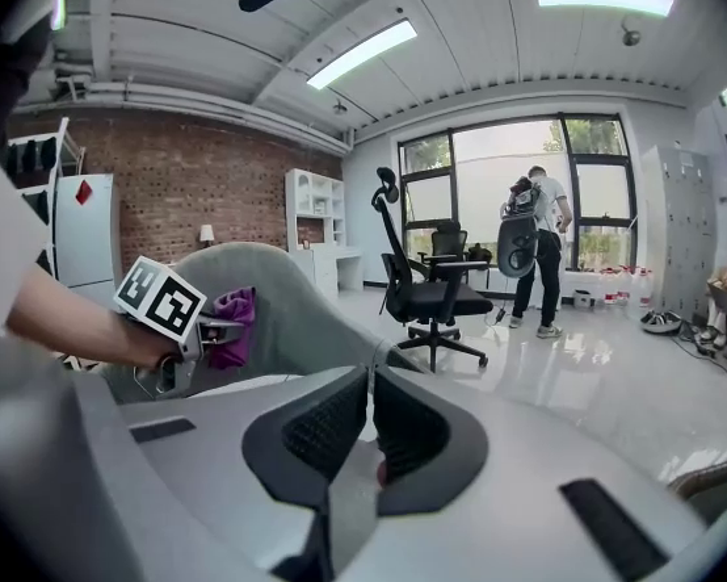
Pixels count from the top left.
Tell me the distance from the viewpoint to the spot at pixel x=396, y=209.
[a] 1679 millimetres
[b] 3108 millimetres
b
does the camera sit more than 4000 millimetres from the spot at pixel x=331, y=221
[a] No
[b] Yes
a
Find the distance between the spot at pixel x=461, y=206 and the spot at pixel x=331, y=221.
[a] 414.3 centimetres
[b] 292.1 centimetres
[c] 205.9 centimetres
c
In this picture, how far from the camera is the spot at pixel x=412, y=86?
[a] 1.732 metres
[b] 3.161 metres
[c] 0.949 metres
a
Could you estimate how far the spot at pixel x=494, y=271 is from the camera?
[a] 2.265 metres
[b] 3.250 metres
a
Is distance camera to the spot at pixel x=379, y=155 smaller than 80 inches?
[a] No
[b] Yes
a
